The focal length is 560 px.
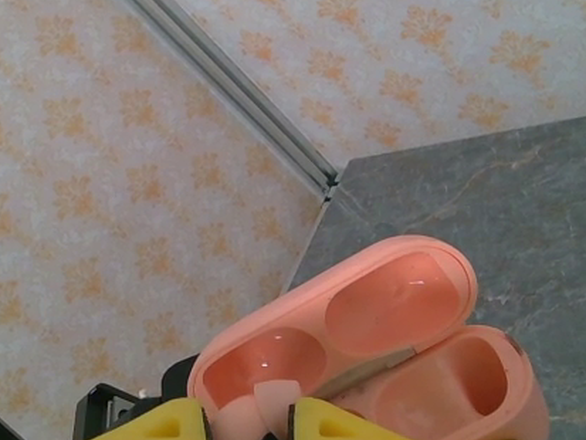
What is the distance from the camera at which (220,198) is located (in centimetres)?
76.8

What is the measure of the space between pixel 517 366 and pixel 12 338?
23.56 inches

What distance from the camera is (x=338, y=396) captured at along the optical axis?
115mm

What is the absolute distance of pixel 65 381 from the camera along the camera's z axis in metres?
0.615

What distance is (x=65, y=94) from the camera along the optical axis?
632 millimetres

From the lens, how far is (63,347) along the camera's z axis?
2.015 ft

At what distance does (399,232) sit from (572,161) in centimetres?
19.4

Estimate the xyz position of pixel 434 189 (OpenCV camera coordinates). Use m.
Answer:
(0.166, -0.036, 0.666)

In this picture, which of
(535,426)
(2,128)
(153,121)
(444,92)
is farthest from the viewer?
(153,121)

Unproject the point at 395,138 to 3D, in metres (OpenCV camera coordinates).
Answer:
(0.134, -0.108, 0.745)

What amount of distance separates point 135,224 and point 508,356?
627 millimetres

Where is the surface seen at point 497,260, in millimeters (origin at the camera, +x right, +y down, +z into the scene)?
(195, 39, 546)

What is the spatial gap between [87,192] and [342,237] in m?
0.323

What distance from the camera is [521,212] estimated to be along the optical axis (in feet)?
1.843

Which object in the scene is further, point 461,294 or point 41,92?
point 41,92

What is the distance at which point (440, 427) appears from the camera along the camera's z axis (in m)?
0.102

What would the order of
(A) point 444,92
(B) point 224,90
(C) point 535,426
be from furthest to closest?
1. (B) point 224,90
2. (A) point 444,92
3. (C) point 535,426

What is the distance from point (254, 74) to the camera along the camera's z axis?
2.496ft

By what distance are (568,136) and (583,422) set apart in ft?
0.970

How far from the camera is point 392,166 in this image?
0.748 meters

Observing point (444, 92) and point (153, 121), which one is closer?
point (444, 92)

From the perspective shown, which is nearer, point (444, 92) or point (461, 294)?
point (461, 294)

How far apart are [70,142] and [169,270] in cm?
20.1
